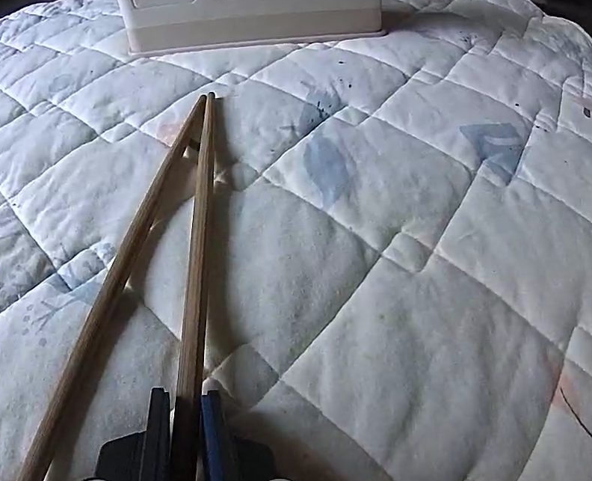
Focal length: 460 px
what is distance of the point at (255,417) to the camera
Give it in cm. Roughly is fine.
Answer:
13 cm
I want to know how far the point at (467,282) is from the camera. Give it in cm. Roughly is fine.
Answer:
16 cm
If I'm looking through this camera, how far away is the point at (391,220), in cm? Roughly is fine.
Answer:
18 cm
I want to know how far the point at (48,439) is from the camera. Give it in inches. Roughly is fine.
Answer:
4 in
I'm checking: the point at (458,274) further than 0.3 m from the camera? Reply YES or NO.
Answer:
NO
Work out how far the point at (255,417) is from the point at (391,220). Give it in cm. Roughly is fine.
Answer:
10 cm
